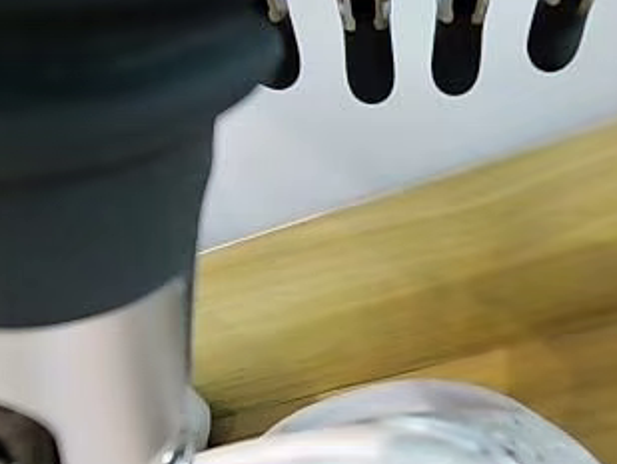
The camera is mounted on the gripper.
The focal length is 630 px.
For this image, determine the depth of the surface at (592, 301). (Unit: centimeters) approx. 25.0 cm
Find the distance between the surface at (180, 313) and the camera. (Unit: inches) approx. 2.6 in
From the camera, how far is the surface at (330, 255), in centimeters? approx. 27.5 cm
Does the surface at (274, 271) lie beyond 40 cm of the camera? no
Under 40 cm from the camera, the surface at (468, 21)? yes
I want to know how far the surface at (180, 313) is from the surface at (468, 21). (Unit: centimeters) approx. 11.6 cm
